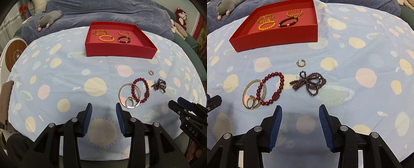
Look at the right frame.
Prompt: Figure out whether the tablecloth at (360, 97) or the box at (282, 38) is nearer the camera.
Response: The tablecloth.

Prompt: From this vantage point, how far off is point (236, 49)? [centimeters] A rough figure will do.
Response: 24 centimeters.

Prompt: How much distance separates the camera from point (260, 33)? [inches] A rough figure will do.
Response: 8 inches.

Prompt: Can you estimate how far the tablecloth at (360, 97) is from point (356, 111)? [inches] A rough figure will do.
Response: 1 inch.

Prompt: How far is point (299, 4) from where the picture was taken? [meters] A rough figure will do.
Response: 0.34 meters.

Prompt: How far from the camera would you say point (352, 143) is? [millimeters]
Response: 63 millimeters.

